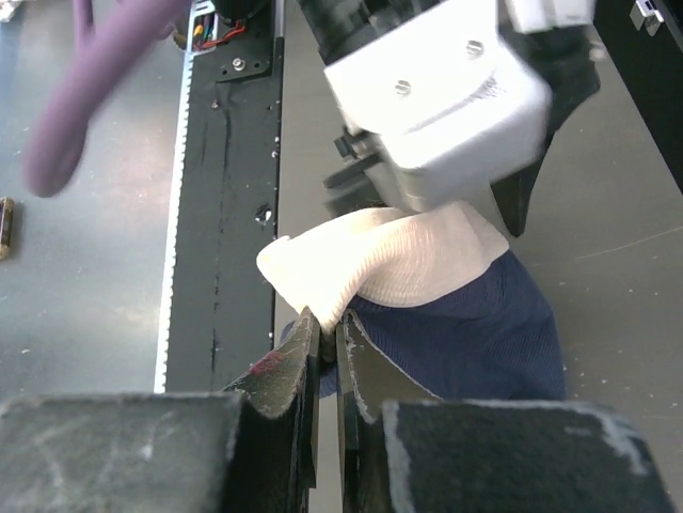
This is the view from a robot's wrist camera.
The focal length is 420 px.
I'd like to know the distance between the point at [36, 200] and the point at [50, 92]. Give it in cm. Just the number.
=> 15.8
How much extra depth does the point at [210, 134] have over the point at [649, 238], in cm? Just the number.
=> 14.5
What is the distance between the camera and the point at [50, 92], in cm? Just the number.
=> 56.4
As seen in the photo, which lies farther from the camera: the point at [36, 200] or the point at [447, 283]?
=> point at [36, 200]
Please determine how far apart the point at [447, 283] and the point at [352, 355] are. Give it in cm. Just the number.
=> 8.9
What distance is the point at [352, 355] from the camera at, in cm? Just the number.
=> 9.8
How far are the point at [649, 238] and the point at [210, 134] from each other, in cm? Just the number.
=> 42.8
Checking: how far is the point at [431, 149] from my camera right now, in cm? Just the number.
=> 10.2
